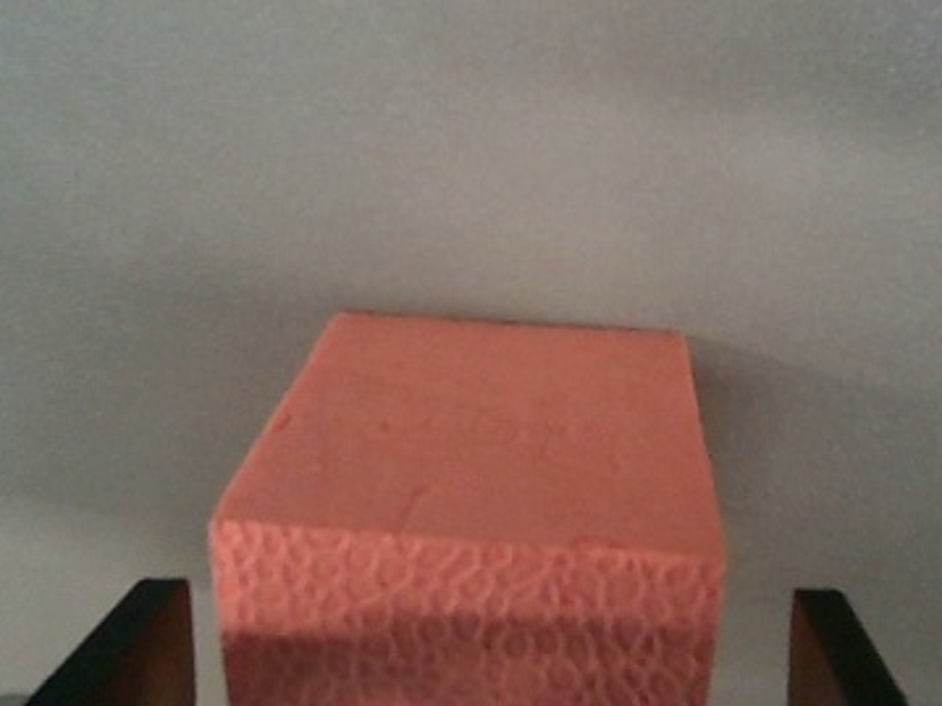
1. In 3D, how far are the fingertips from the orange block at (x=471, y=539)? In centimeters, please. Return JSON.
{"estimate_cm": 5.6}
